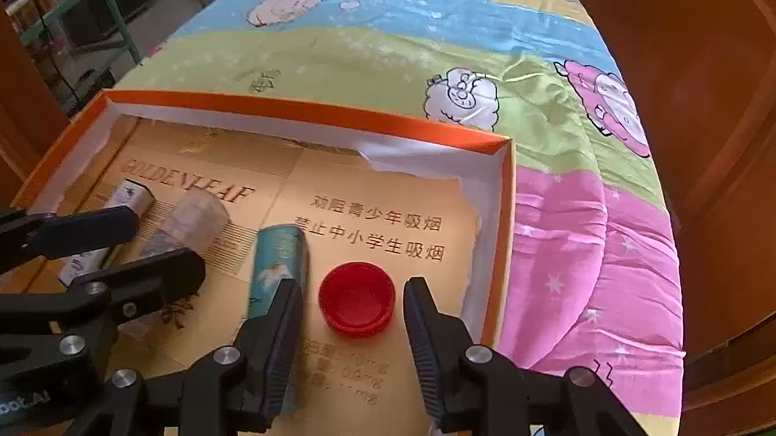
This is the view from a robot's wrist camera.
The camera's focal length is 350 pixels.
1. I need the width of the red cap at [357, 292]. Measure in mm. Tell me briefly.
The red cap at [357, 292] is approximately 30mm in width.
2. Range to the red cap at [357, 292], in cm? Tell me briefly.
From the lens, the red cap at [357, 292] is about 14cm away.
